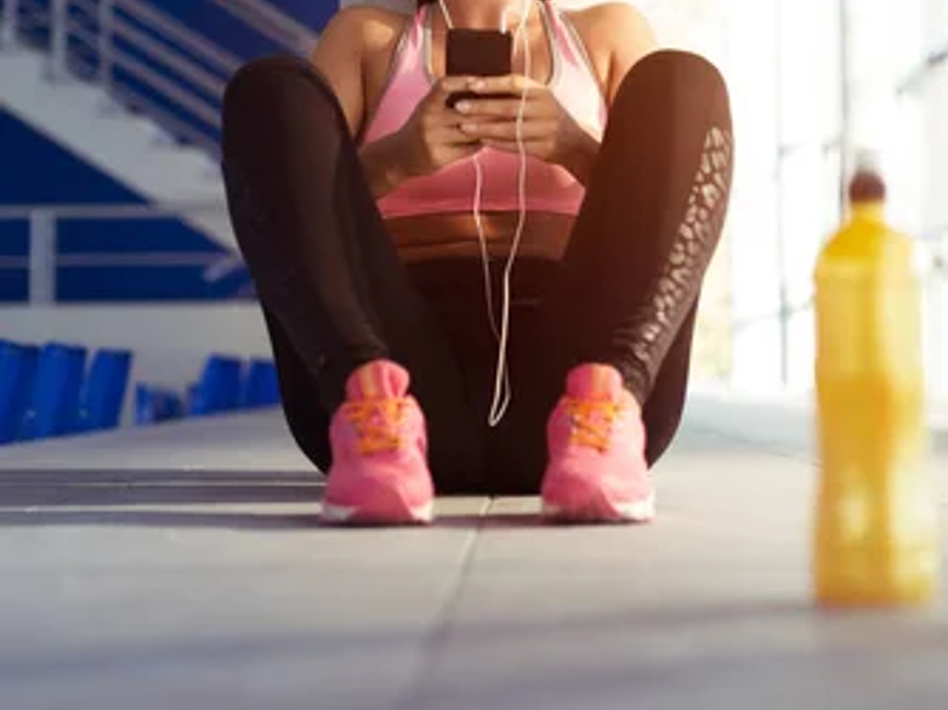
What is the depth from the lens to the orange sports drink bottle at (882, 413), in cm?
116.9
